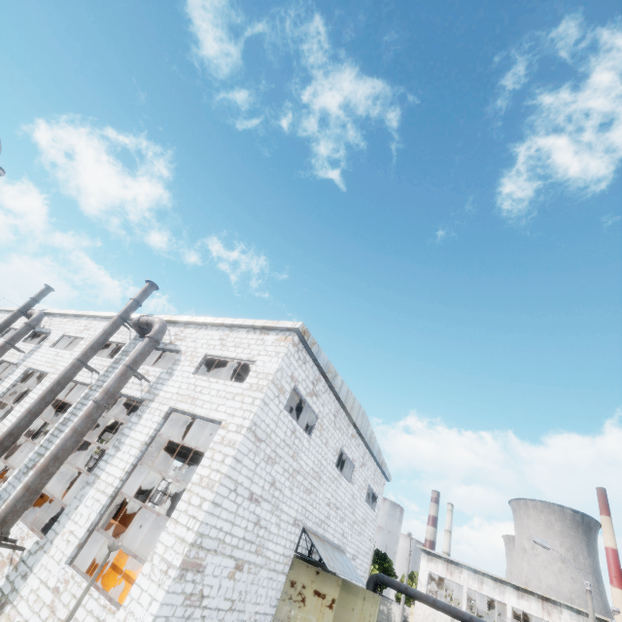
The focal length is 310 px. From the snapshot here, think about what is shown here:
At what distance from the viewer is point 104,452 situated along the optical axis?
36188 mm

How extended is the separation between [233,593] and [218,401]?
592cm

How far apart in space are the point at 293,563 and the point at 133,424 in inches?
343

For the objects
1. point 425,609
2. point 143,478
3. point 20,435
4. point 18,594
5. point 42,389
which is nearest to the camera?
point 18,594

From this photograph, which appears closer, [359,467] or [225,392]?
[225,392]

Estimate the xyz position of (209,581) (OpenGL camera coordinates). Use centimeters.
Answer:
(-294, -783, -900)

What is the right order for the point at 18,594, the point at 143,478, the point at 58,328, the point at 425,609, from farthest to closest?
the point at 425,609 → the point at 143,478 → the point at 58,328 → the point at 18,594

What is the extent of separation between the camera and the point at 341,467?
85.3 feet

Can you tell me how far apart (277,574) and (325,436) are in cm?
550

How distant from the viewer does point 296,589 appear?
1263 centimetres

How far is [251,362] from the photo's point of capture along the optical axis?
1244 cm

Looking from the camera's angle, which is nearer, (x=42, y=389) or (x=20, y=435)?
(x=20, y=435)

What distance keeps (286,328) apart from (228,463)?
206 inches

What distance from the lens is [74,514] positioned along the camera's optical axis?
34.0ft

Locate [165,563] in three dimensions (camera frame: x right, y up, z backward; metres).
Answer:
(-3.86, -6.70, -8.26)

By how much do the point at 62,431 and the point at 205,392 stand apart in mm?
7241

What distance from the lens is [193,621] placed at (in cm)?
855

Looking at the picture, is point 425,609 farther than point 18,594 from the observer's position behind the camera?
Yes

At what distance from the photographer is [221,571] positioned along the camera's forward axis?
9383 millimetres

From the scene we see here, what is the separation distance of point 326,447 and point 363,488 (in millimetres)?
7351

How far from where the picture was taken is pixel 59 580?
29.5 ft

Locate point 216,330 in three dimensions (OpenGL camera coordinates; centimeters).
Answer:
(-444, -93, -1456)

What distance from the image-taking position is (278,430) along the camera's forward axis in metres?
11.8
